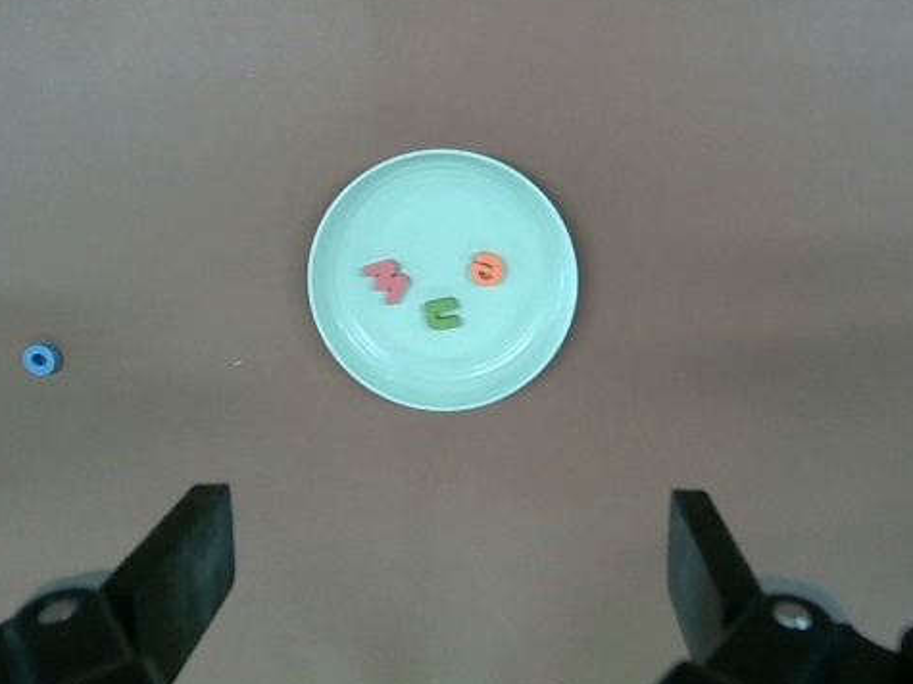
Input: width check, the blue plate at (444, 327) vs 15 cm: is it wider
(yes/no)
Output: yes
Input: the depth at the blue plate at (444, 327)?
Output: About 57.3 cm from the camera.
